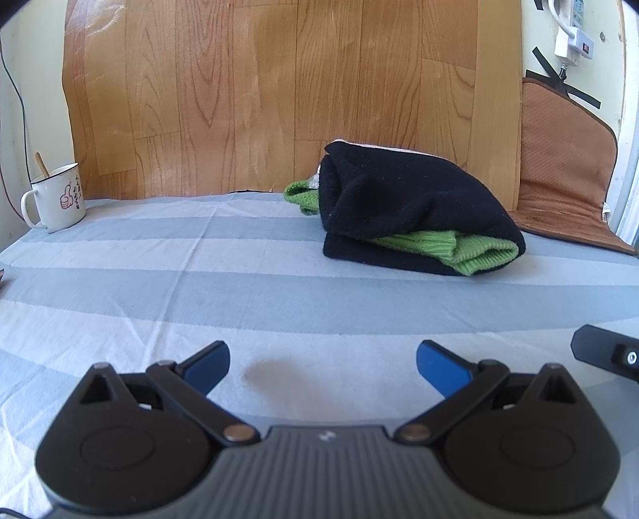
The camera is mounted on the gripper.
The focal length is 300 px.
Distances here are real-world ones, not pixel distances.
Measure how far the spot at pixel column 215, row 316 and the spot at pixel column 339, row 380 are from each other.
That's roughly 9.4cm.
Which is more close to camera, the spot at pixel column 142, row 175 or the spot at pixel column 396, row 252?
That would be the spot at pixel column 396, row 252.
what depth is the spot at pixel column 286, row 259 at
Maybe 25.6cm.
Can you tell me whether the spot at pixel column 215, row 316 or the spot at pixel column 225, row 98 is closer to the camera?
Going with the spot at pixel column 215, row 316.
